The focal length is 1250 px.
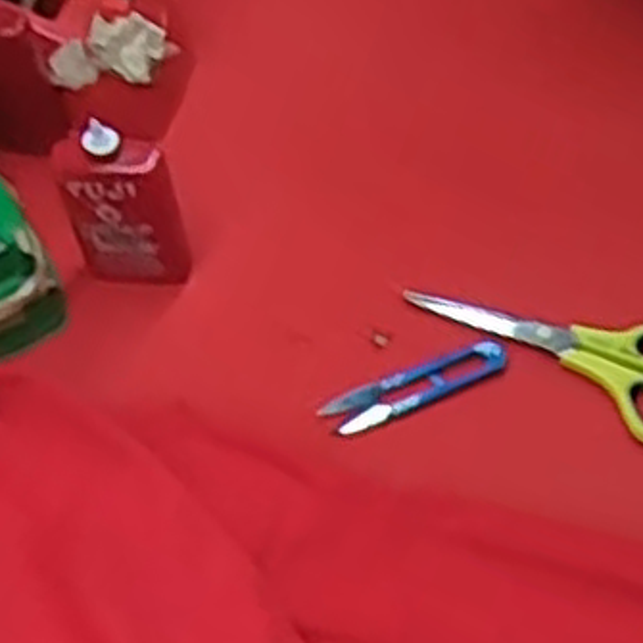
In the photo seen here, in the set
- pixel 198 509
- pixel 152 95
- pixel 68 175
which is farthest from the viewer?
pixel 152 95

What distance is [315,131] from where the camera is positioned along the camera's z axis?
2.633 ft

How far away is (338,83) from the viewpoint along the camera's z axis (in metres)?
0.823

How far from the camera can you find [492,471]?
641mm

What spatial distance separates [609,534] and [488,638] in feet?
0.264

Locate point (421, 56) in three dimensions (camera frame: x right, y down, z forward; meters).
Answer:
(0.067, -0.176, 0.831)

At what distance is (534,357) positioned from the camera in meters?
0.681

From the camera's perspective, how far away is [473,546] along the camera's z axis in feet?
2.001

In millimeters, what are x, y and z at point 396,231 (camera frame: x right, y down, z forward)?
(46, -55, 765)

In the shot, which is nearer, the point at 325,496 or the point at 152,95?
the point at 325,496

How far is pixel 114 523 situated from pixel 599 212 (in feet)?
1.136

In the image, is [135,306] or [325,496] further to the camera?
[135,306]

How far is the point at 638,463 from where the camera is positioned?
0.638 metres

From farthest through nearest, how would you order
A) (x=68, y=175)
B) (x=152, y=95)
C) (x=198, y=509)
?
(x=152, y=95) > (x=68, y=175) > (x=198, y=509)

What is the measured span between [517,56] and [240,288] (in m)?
0.252

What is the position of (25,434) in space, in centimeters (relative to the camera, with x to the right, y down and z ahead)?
(-14.3, 5.5, 63.1)

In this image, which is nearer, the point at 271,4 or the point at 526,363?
the point at 526,363

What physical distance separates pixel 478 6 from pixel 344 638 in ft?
1.505

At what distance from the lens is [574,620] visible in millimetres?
590

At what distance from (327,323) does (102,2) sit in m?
0.229

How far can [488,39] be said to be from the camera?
0.835 meters

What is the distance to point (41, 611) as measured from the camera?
55.7 centimetres

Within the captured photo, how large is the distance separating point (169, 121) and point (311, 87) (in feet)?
0.322
